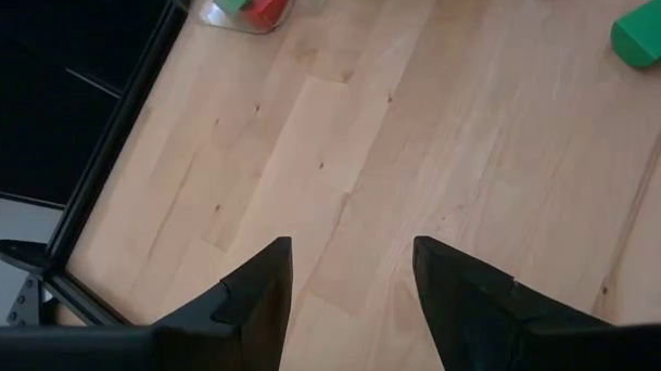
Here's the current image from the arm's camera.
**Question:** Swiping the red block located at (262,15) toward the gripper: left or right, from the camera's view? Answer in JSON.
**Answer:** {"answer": "right"}

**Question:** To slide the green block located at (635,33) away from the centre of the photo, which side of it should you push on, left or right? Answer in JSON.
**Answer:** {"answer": "left"}

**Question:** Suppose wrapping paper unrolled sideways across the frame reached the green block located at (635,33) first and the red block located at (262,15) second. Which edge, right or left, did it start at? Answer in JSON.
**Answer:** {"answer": "right"}

